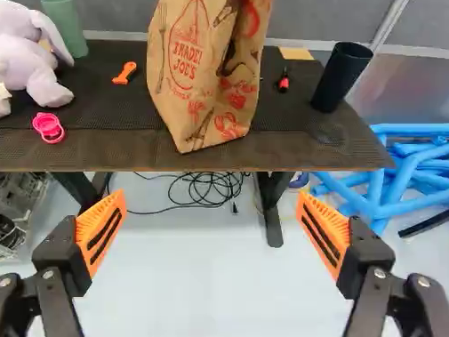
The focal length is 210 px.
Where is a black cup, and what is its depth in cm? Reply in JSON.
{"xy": [350, 57], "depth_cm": 47.9}
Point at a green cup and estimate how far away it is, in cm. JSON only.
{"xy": [58, 6], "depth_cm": 59.8}
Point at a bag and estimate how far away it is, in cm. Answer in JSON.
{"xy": [226, 5], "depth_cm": 28.7}
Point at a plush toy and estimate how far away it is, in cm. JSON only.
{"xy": [12, 63], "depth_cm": 46.9}
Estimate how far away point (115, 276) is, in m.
0.878
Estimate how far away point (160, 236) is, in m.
0.989
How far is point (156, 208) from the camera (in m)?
1.079
